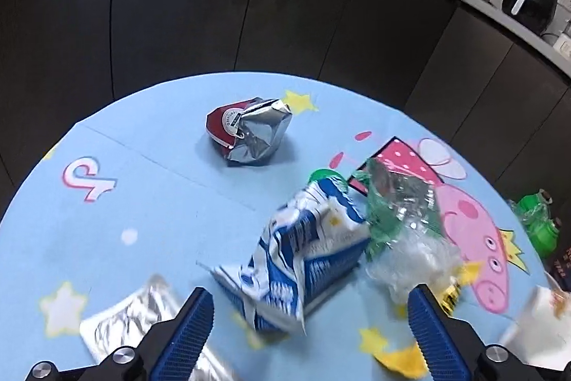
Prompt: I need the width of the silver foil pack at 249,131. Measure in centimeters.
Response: 6.9 centimeters

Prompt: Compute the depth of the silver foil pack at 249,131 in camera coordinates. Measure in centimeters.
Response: 26.3 centimeters

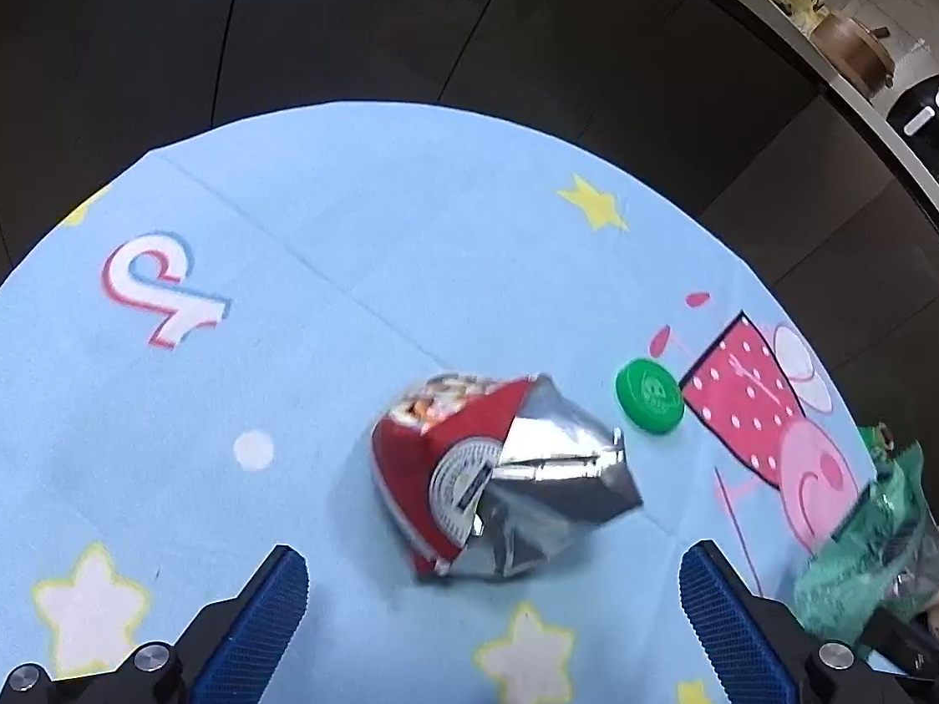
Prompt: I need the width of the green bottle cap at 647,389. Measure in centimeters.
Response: 3.7 centimeters

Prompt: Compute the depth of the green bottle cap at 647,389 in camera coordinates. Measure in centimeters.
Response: 23.1 centimeters

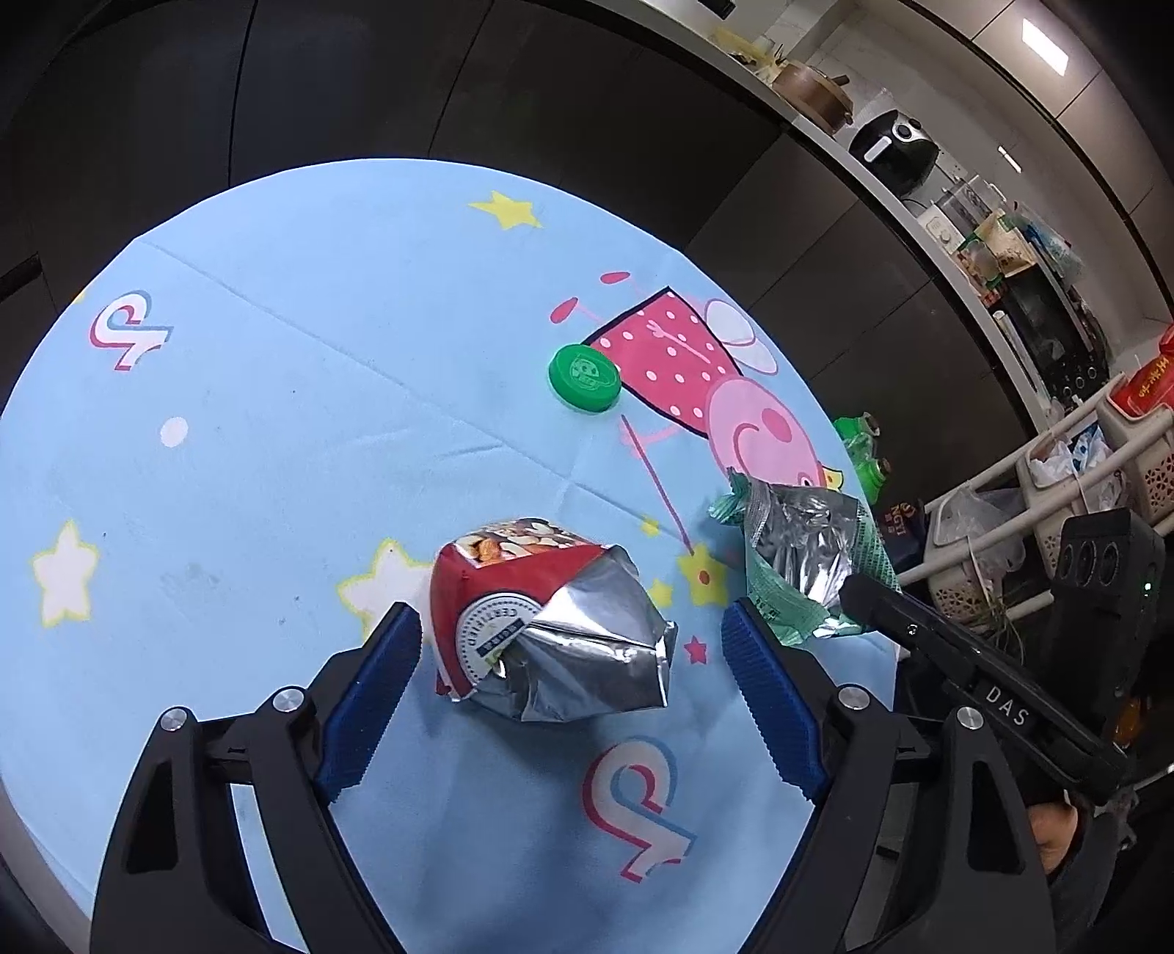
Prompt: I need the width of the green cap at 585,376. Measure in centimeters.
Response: 3.7 centimeters

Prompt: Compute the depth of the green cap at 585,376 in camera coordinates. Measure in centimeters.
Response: 21.4 centimeters

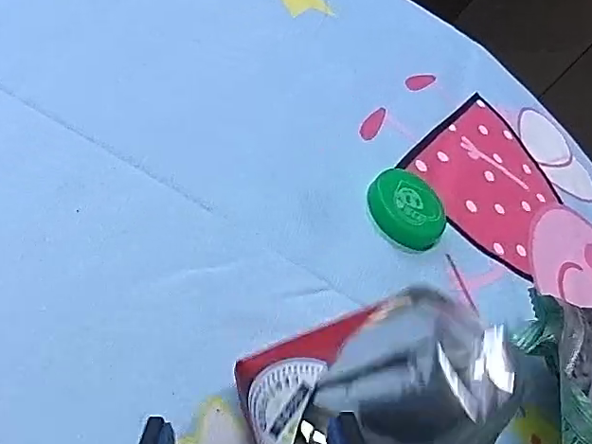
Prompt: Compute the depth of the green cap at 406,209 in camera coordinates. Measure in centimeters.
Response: 23.5 centimeters

